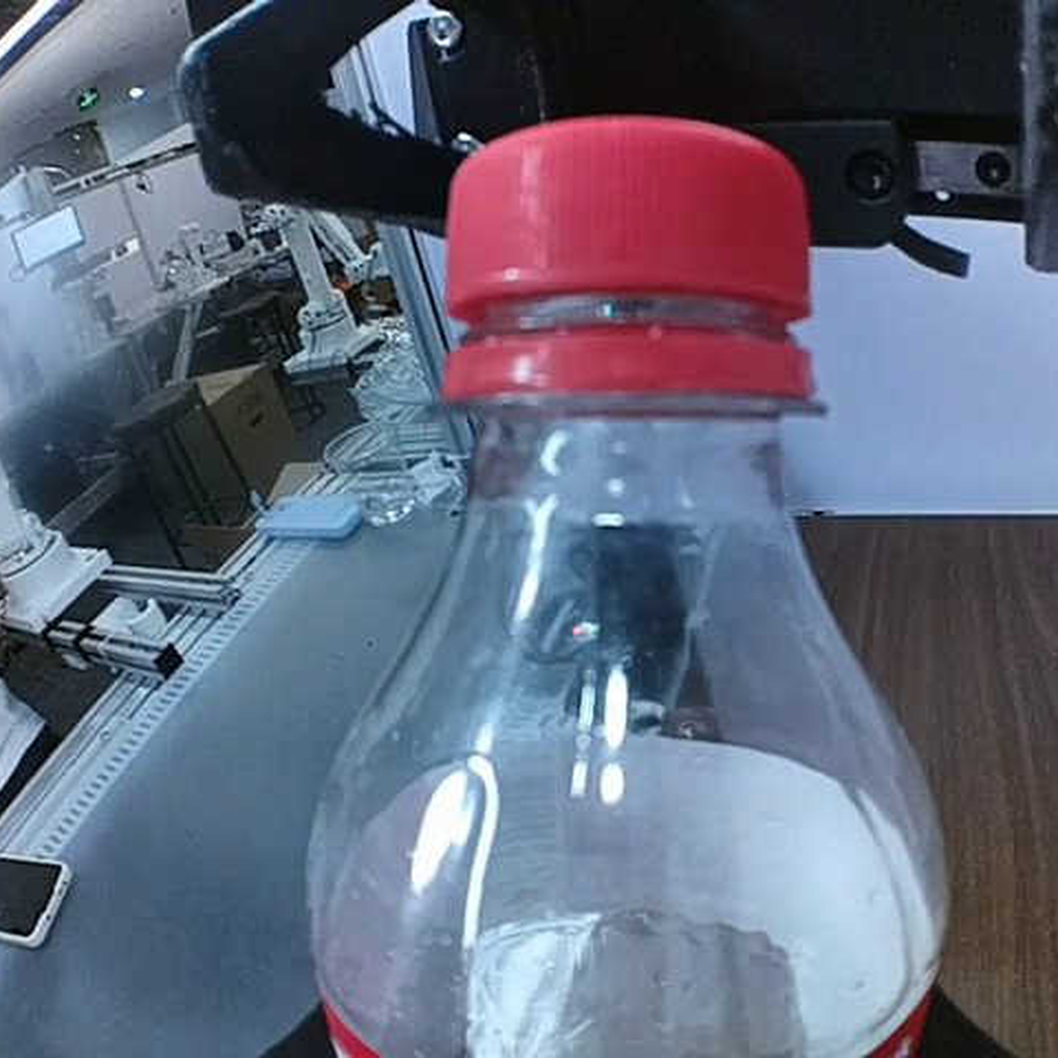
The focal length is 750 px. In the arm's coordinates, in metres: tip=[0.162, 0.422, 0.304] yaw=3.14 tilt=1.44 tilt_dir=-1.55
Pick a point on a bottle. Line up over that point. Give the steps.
Bottle: pixel (624, 825)
Where the gripper would land: (631, 924)
Error right in the picture ~ 0.008 m
Error up in the picture ~ -0.018 m (measured parallel to the ground, though from here the point appears above the landing spot)
Picture right, in the arm's axes = (cos(yaw), sin(yaw)) = (cos(3.14), sin(3.14)) = (-1.000, 0.002)
Picture up, in the arm's axes = (-sin(yaw), cos(yaw)) = (-0.002, -1.000)
Move = error right * picture right + error up * picture up = 0.008 * (-1.000, 0.002) + (-0.018) * (-0.002, -1.000) = (-0.008, 0.018) m
Goal = tip + move = (0.162, 0.422) + (-0.008, 0.018) = (0.154, 0.440) m
Distance to move = sqrt((-0.008)**2 + 0.018**2) = 0.01970 m
Lined up before moving (within 0.02 m)? 0.01970 < 0.02, so yes
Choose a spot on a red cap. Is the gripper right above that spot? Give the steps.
Red cap: pixel (596, 203)
Where the gripper would land: (631, 924)
Error right in the picture ~ 0.013 m (measured parallel to the ground, though from here the point appears left of the landing spot)
Error up in the picture ~ 0.010 m
Picture right, in the arm's axes = (cos(yaw), sin(yaw)) = (cos(3.14), sin(3.14)) = (-1.000, 0.002)
Picture up, in the arm's axes = (-sin(yaw), cos(yaw)) = (-0.002, -1.000)
Move = error right * picture right + error up * picture up = 0.013 * (-1.000, 0.002) + 0.010 * (-0.002, -1.000) = (-0.013, -0.010) m
Goal = tip + move = (0.162, 0.422) + (-0.013, -0.010) = (0.149, 0.412) m
Distance to move = sqrt((-0.013)**2 + (-0.010)**2) = 0.016 m
Lined up (within 0.02 m)? 0.016 < 0.02, so yes
